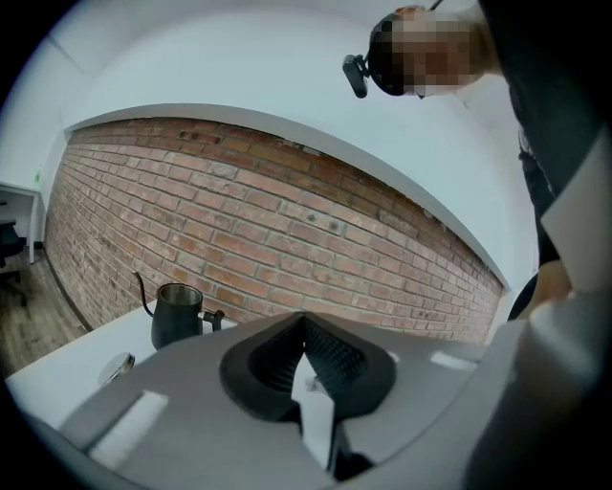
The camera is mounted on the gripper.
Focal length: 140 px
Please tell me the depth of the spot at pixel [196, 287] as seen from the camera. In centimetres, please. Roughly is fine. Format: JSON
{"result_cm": 43}
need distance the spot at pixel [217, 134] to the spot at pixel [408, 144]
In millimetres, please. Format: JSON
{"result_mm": 714}
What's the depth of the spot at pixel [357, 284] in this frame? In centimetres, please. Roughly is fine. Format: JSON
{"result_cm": 52}
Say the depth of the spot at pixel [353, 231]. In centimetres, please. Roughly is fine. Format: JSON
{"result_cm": 51}
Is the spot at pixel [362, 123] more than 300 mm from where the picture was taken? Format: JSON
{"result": true}
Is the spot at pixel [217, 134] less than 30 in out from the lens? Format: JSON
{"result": true}
